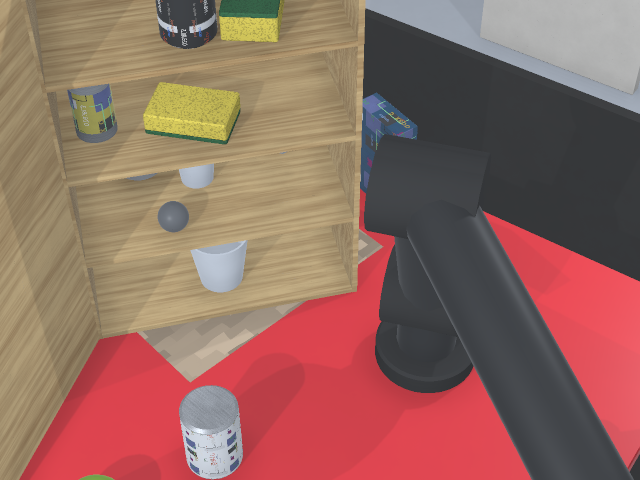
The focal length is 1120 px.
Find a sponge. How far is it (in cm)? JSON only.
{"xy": [192, 113], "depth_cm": 142.7}
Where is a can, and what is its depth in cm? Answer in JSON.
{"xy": [211, 431], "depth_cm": 136.4}
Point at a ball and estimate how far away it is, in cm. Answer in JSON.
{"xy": [173, 216], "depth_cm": 150.2}
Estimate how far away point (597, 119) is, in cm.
178.0
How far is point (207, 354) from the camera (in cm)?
158.3
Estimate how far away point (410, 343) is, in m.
1.513
